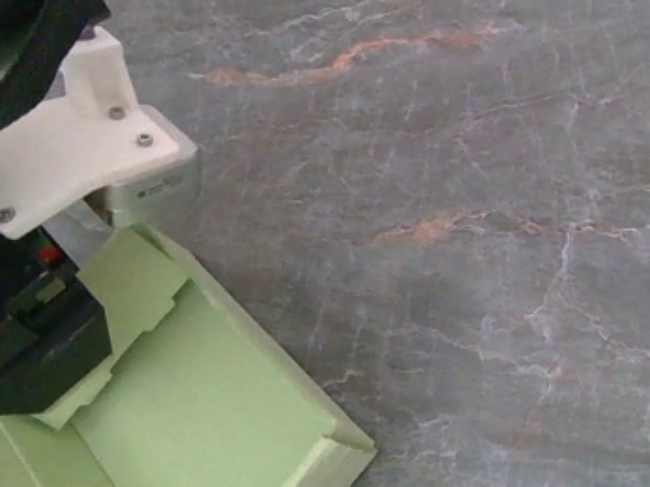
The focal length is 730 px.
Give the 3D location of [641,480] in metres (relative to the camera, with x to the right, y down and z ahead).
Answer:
(0.113, 0.085, 0.248)

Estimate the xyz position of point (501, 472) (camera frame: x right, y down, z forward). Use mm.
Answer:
(67, 87, 272)

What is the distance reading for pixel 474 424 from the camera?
0.931 ft

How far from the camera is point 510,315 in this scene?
0.293 meters

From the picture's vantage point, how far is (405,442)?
0.294 meters

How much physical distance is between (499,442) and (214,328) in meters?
0.148

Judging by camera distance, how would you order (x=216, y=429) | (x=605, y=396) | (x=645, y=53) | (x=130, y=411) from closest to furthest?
(x=605, y=396) < (x=645, y=53) < (x=216, y=429) < (x=130, y=411)

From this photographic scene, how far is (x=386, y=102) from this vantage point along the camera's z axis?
14.19 inches

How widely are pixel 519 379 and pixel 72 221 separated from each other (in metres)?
0.270

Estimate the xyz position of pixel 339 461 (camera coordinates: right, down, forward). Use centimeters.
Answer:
(0.6, 8.1, 27.6)

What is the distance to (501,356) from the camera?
0.289m

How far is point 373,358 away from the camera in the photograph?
0.314m

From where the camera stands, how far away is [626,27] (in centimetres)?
31.4

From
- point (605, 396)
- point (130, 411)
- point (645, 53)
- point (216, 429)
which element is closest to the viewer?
point (605, 396)

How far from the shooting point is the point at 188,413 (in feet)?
1.137

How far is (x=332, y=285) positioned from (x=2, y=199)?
13.7 centimetres

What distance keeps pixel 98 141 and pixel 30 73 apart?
71mm

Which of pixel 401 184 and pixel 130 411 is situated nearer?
pixel 401 184

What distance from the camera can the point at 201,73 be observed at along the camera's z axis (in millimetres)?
427

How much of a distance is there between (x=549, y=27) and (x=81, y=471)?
0.297 metres

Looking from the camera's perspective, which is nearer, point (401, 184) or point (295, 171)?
point (401, 184)

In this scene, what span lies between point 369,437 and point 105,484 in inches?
5.17
